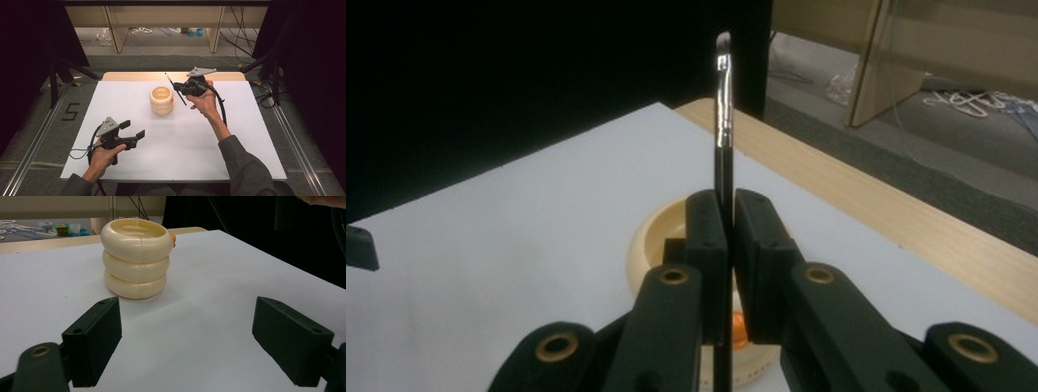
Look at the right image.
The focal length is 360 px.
Depth check: is the point at <883, 137> in front of the thin black brush @ <723, 123> from the camera's point of view?
No

What is the distance between the camera and the point at <897, 42>?
4.6 feet

Does the point at <462, 159> fall at a range of less than 1 foot from the camera?
No

